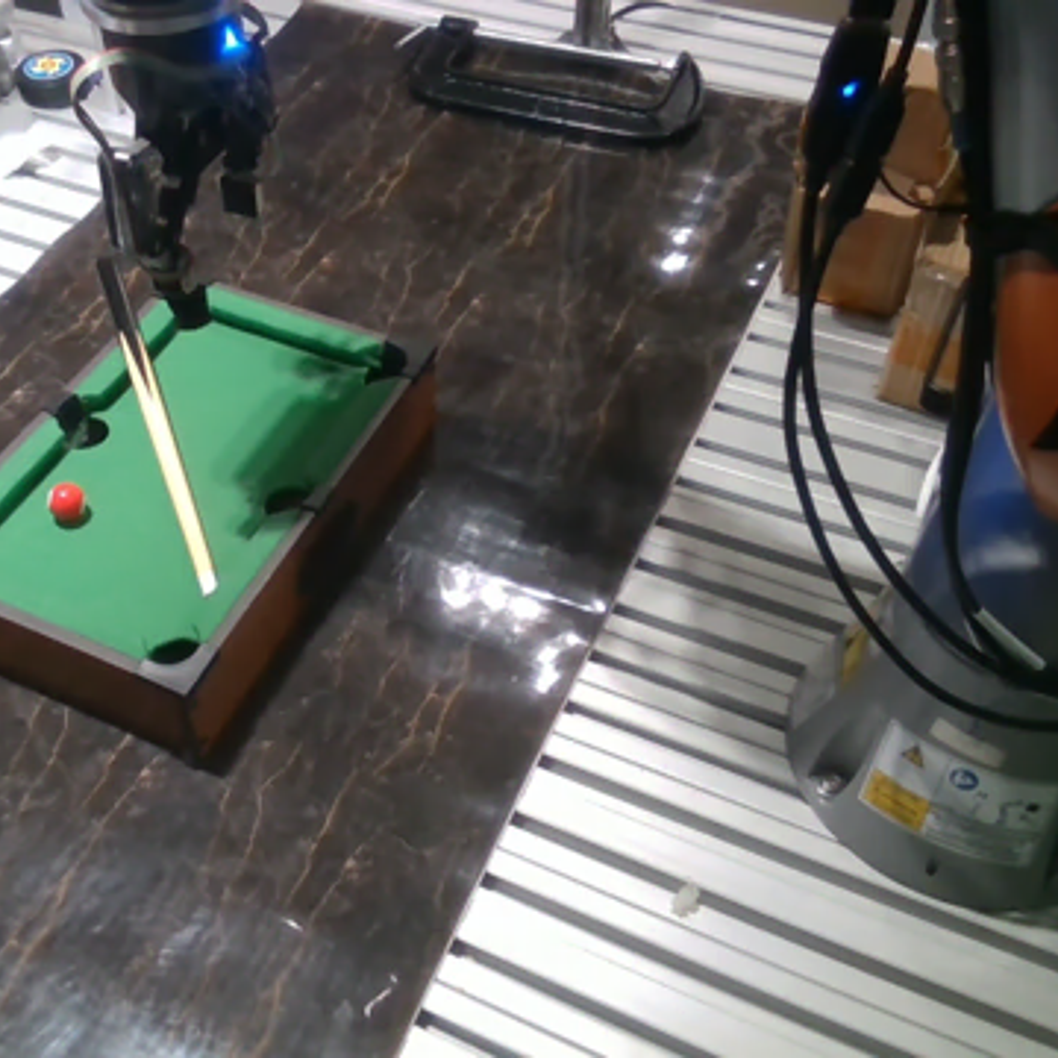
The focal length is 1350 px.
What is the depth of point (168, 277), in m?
0.795
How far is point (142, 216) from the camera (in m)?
0.740
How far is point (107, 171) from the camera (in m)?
0.730
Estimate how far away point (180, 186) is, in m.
0.760
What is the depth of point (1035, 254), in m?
0.488
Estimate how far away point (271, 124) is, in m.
0.835
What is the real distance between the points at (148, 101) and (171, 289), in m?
0.116
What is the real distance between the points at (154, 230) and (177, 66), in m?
0.092
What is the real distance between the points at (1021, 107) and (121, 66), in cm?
44.7
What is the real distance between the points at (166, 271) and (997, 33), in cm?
46.5
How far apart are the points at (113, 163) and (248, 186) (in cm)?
13.5
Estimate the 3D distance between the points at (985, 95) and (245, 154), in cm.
45.3
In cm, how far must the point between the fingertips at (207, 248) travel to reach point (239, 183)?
4.7
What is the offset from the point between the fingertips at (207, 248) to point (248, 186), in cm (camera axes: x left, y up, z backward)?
-2.5, 4.0, -0.7
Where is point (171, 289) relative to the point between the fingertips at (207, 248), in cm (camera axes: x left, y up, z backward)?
1.6, -3.2, 3.6
